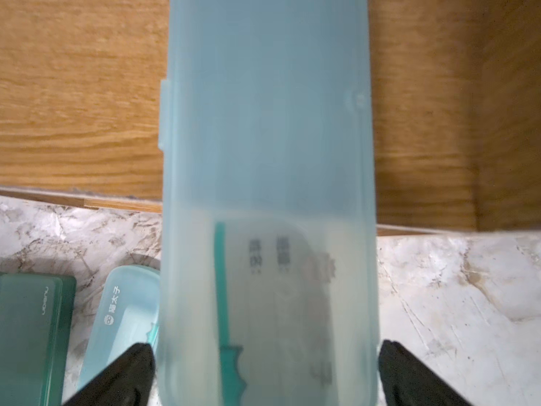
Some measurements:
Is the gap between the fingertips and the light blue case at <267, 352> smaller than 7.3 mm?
no
